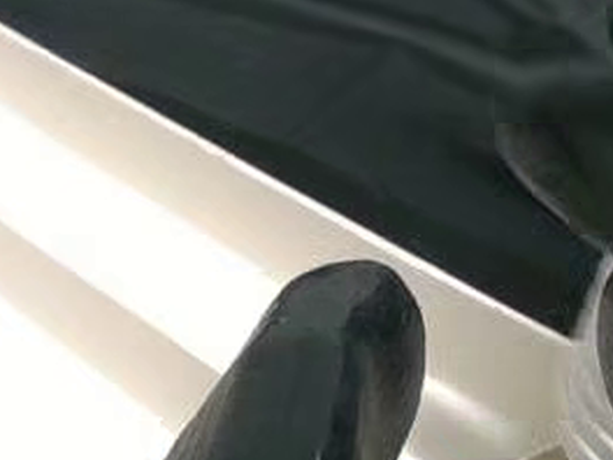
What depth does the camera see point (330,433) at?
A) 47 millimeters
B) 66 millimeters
B
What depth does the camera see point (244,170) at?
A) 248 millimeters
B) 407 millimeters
A
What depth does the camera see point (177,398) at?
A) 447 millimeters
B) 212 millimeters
B
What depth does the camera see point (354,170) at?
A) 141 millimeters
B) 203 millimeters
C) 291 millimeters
C
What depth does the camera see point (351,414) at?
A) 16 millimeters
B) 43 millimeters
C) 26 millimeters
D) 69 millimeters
D
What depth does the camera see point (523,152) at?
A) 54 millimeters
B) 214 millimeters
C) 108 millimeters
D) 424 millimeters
C
